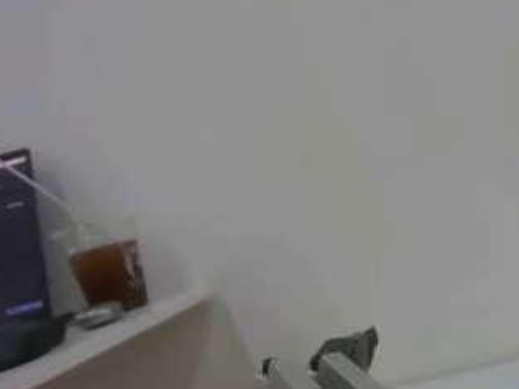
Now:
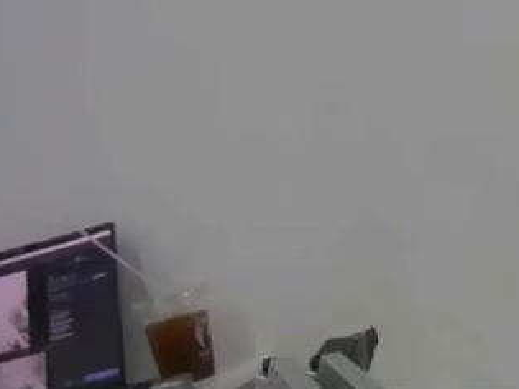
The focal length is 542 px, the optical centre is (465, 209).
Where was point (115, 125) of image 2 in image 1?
[23, 42]
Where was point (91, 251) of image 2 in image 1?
[5, 179]
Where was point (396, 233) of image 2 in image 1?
[335, 161]
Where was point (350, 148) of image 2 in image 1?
[285, 71]
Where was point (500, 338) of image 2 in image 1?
[440, 266]
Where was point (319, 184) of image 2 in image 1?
[253, 109]
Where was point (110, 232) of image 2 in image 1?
[26, 158]
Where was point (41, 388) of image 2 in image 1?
out of view
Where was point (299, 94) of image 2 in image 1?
[229, 11]
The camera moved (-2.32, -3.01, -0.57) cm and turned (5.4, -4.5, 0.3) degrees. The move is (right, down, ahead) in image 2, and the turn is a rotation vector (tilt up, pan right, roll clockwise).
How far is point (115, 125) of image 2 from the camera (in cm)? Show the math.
In image 1: (23, 42)
Lens distortion: too large to triangulate
Estimated depth ≈ 82.0 cm
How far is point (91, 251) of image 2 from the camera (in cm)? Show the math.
In image 1: (5, 179)
Lens distortion: too large to triangulate
Estimated depth ≈ 80.6 cm
